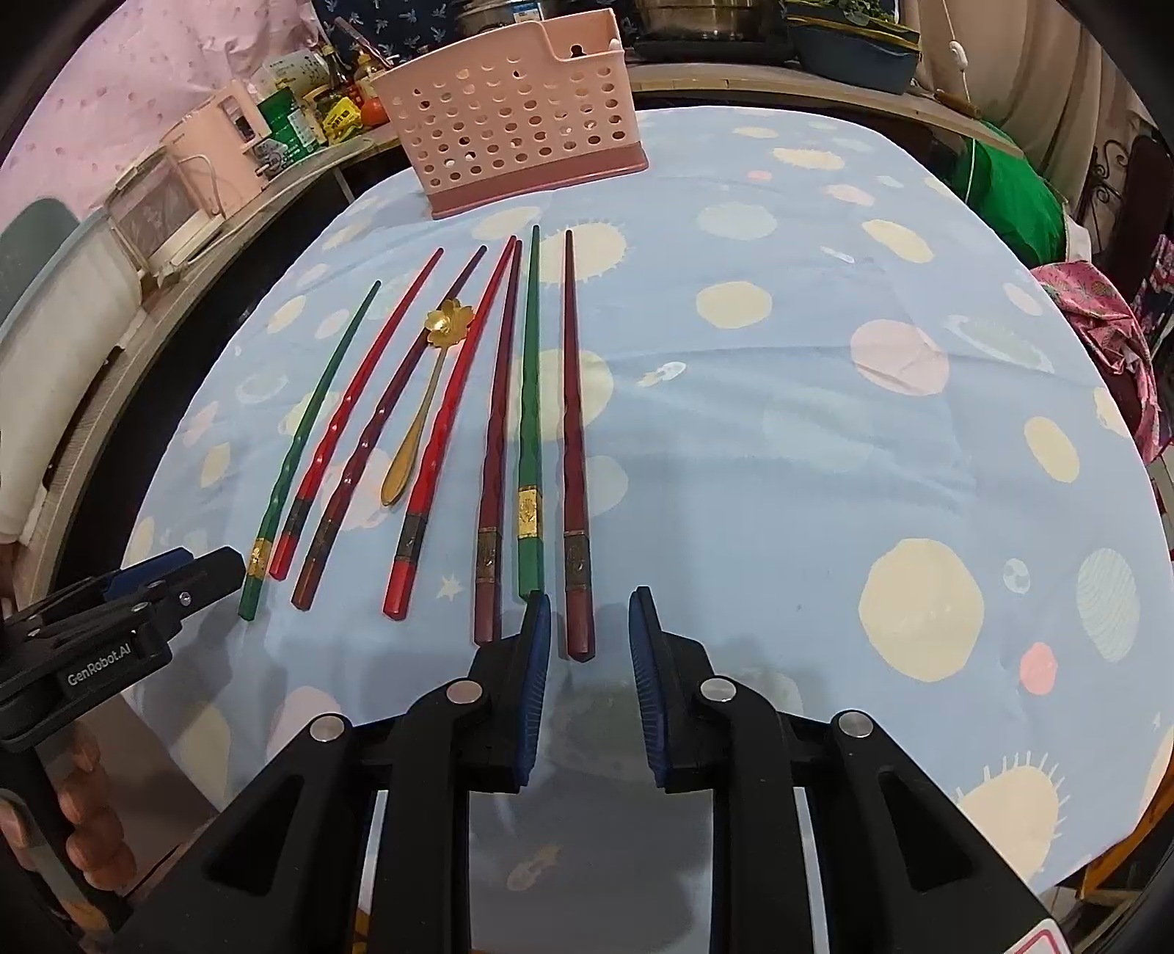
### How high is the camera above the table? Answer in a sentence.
The lens's height over the table is 132 millimetres.

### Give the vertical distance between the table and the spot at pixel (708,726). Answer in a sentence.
The spot at pixel (708,726) is 48 millimetres above the table.

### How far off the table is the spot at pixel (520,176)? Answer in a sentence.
The spot at pixel (520,176) is 15 millimetres above the table.

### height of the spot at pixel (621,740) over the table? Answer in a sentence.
The spot at pixel (621,740) is 0 millimetres above the table.

